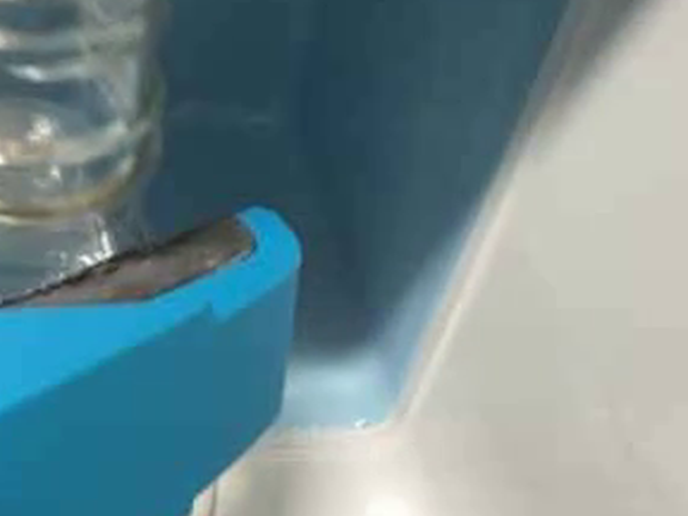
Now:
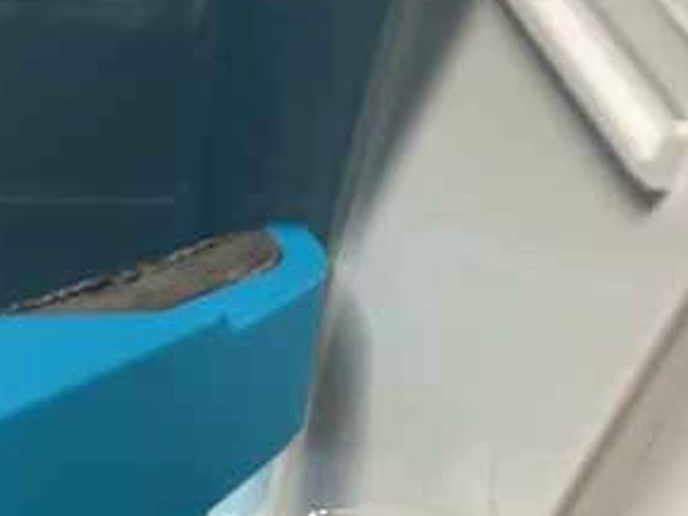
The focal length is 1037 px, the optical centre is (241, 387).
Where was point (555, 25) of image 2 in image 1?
out of view
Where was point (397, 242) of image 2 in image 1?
[614, 126]
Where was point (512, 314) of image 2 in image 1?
out of view
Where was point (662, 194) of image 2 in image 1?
out of view
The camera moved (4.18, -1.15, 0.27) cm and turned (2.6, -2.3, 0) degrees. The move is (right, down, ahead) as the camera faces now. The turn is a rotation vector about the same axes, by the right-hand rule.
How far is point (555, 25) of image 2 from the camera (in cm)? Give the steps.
In image 1: out of view, so can't triangulate
Estimated depth ≈ 11.2 cm
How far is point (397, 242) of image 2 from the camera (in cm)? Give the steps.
In image 1: (614, 126)
Lens distortion: small
Without the rotation = (614, 126) rotated by (-2.6, 2.3, 0) degrees = (658, 172)
Parallax in x = 658 − 397 = 261 px
Pixels from centre = 658 − 241 = 417 px
Depth = (focal length × move right − pixels from centre × move ahead) / parallax = (1037 × 4.18 − 417 × 0.27) / 261 = (4334.66 − 112.59) / 261 = 4222.07 / 261 = 16.2 cm
